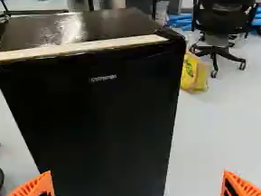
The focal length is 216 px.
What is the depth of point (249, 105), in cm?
164.8
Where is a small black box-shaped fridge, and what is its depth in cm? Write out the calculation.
Position in the image: (95, 116)
Opposite edges: (18, 127), (176, 111)
Span in pixels = sqrt((176 - 18)**2 + (127 - 111)**2) = 159 px
Physical span ~ 43.9 cm
Depth = focal length * physical span / span in pixels = 216 * 43.9 / 159 = 59.6 cm
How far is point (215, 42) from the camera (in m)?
2.189
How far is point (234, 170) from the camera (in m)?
1.182
